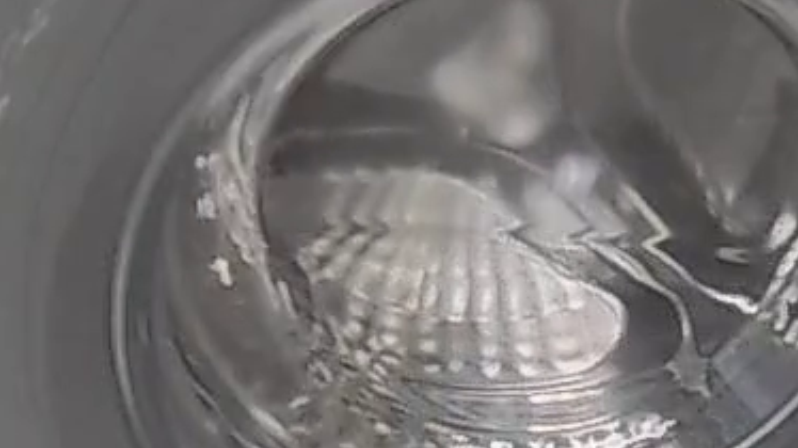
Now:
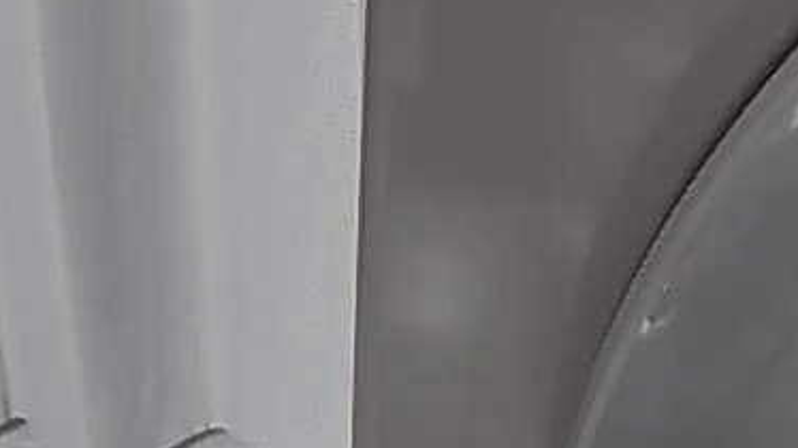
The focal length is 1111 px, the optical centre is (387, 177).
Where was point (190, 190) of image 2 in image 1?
out of view
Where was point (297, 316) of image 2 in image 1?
hidden
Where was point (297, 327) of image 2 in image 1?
hidden
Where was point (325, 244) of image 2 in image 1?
hidden
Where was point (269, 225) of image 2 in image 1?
hidden
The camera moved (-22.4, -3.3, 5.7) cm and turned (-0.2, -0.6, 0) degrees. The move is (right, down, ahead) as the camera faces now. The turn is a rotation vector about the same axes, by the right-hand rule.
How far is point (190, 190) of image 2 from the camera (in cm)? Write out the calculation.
In image 1: out of view, so can't triangulate
Estimated depth ≈ 90.0 cm
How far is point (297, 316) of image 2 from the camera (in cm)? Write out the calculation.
In image 1: hidden, so can't triangulate
Estimated depth ≈ 90.0 cm
